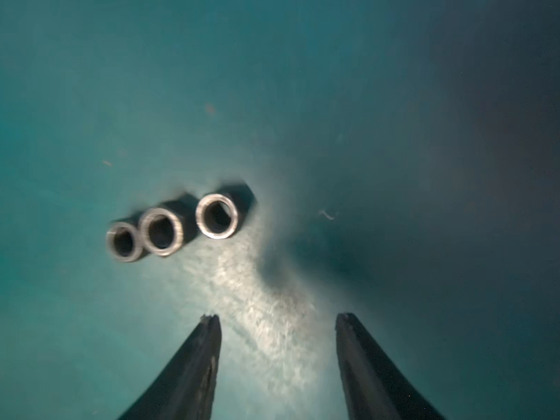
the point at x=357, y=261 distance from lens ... 11 cm
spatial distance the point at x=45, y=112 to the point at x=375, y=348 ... 19 cm
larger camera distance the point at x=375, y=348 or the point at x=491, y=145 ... The point at x=491, y=145
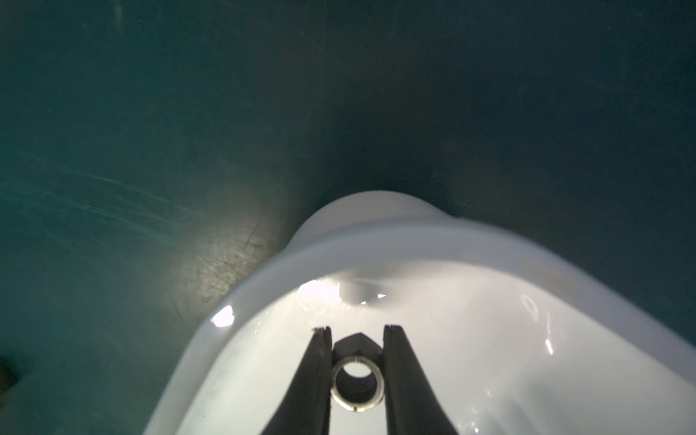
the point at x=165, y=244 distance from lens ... 11 cm
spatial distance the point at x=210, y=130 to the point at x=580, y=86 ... 14 cm
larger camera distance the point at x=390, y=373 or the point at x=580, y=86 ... The point at x=580, y=86
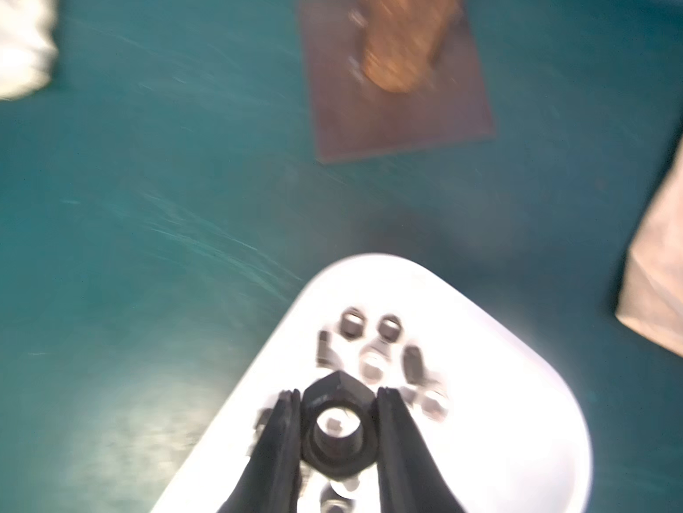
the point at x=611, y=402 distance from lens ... 22 cm
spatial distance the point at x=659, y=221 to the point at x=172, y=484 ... 40 cm
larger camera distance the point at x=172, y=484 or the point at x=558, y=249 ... The point at x=558, y=249
